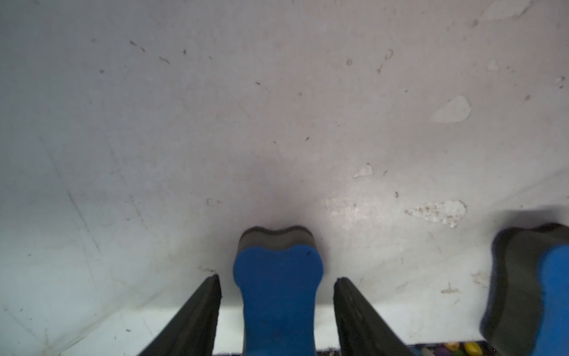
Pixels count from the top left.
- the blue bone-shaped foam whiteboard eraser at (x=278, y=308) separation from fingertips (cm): 1
